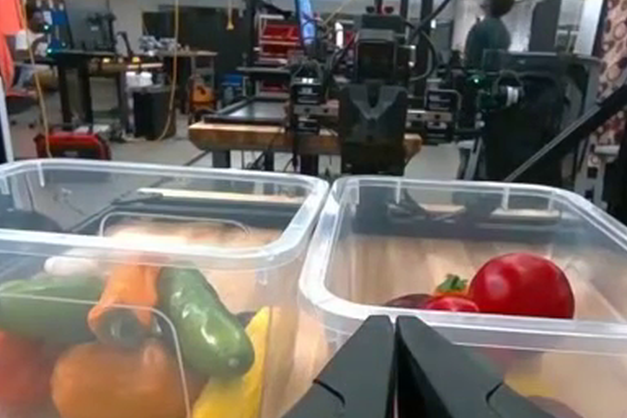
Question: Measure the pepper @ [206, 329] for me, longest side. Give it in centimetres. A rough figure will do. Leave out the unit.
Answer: 7

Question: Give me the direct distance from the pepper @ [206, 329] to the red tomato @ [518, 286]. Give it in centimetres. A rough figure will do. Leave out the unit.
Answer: 19

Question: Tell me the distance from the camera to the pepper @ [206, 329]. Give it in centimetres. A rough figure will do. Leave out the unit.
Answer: 27

